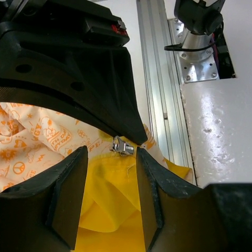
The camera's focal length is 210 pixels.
The z-distance from the camera to the aluminium rail at (x=158, y=79) is 51.5 cm.
Relative to the camera, the point at (x=143, y=189) sits at a depth of 11.0 cm.
Measured from the camera, the point at (x=153, y=129) is 47.3 cm away.
The Euclidean distance from the aluminium rail at (x=158, y=79) to the point at (x=143, y=189) measures 43.8 cm.
